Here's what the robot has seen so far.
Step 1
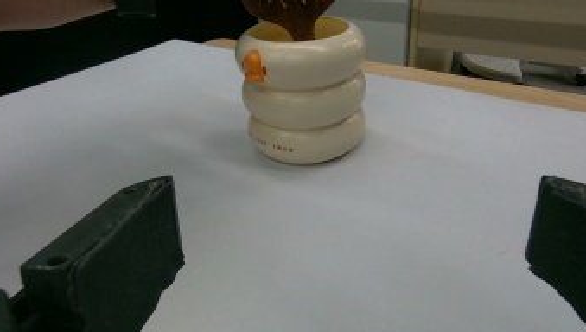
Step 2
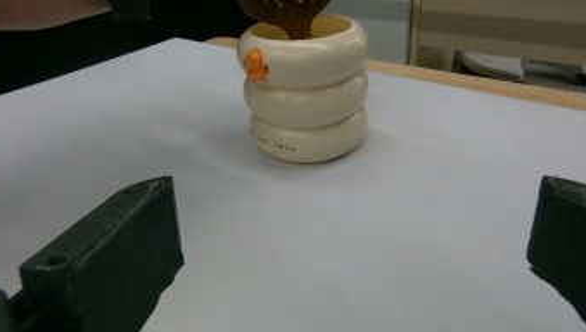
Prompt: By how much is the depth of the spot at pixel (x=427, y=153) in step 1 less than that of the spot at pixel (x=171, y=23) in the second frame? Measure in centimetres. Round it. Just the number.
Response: 85

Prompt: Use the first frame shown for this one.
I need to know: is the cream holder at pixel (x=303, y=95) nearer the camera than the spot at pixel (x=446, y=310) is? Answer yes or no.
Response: No

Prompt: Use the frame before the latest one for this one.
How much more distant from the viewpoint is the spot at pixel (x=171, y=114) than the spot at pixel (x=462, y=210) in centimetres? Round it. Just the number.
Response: 17

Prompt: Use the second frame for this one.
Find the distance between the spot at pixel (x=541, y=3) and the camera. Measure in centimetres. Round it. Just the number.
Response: 114

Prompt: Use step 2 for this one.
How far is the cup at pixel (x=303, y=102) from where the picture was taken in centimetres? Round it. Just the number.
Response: 28

